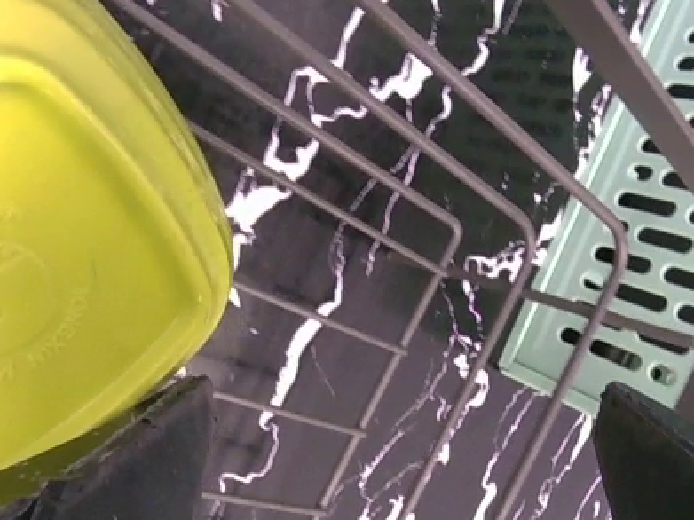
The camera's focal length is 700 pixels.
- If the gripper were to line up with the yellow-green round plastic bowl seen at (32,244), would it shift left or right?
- left
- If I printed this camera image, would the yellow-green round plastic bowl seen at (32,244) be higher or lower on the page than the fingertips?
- higher
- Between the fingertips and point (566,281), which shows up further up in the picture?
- point (566,281)
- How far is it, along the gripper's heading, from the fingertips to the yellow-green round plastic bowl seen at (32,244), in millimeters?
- about 8 millimeters
